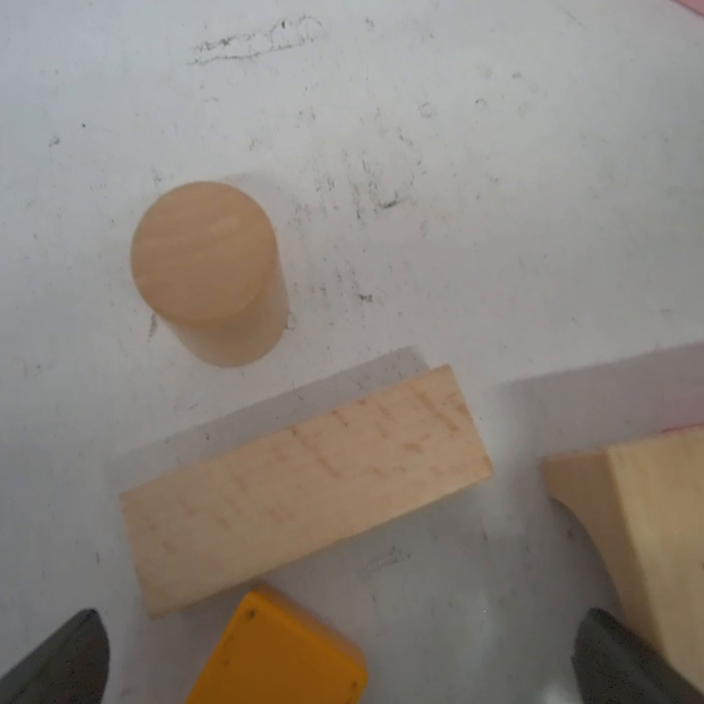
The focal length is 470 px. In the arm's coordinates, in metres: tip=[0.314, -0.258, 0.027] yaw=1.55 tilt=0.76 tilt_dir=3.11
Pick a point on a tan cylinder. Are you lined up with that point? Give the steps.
Tan cylinder: at (205, 245)
Going straight down, the gripper lands at: (326, 640)
Error right in the picture ≈ -0.023 m
Error up in the picture ≈ 0.071 m
Picture right, in the arm's axes = (cos(yaw), sin(yaw)) = (cos(1.55), sin(1.55)) = (0.021, 1.000)
Picture up, in the arm's axes = (-sin(yaw), cos(yaw)) = (-1.000, 0.021)
Move = error right · picture right + error up · picture up = -0.023 · (0.021, 1.000) + 0.071 · (-1.000, 0.021) = (-0.071, -0.022) m
New position = tip + move = (0.314, -0.258) + (-0.071, -0.022) = (0.243, -0.280) m
Length of the move = √((-0.071)² + (-0.022)²) = 0.074 m
Lined up (within 0.02 m)? 0.074 ≥ 0.02, so no
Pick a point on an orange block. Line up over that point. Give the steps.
Orange block: at (281, 683)
Going straight down, the gripper lands at: (326, 640)
Error right in the picture ≈ -0.009 m
Error up in the picture ≈ -0.006 m
Picture right, in the arm's axes = (cos(yaw), sin(yaw)) = (cos(1.55), sin(1.55)) = (0.021, 1.000)
Picture up, in the arm's axes = (-sin(yaw), cos(yaw)) = (-1.000, 0.021)
Move = error right · picture right + error up · picture up = -0.009 · (0.021, 1.000) + (-0.006) · (-1.000, 0.021) = (0.006, -0.009) m
New position = tip + move = (0.314, -0.258) + (0.006, -0.009) = (0.320, -0.267) m
Length of the move = √(0.006² + (-0.009)²) = 0.011 m
Lined up already (within 0.02 m)? 0.011 < 0.02, so yes
